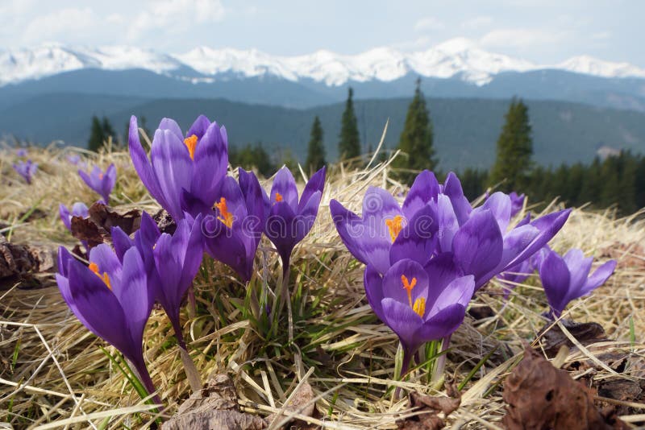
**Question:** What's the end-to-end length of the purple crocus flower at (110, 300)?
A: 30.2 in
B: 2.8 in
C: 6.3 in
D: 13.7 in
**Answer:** B

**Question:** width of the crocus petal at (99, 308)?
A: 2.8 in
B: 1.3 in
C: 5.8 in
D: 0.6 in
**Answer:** D

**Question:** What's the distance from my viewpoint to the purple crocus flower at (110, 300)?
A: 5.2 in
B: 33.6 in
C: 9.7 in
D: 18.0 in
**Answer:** C

